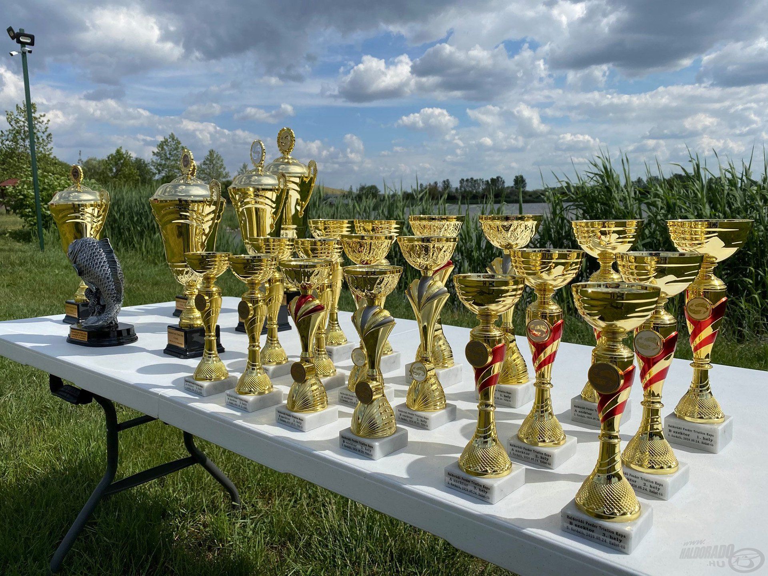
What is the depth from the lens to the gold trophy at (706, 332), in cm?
107.9
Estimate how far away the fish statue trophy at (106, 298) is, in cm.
185.8
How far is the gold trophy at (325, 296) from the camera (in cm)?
143.9
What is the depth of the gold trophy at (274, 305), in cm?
150.3
